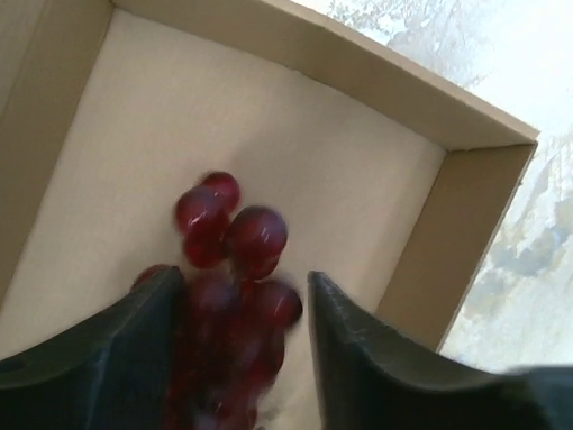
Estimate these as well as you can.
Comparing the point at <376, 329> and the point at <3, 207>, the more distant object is the point at <3, 207>.
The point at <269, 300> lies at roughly 152mm from the camera.
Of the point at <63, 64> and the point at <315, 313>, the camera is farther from the point at <63, 64>.
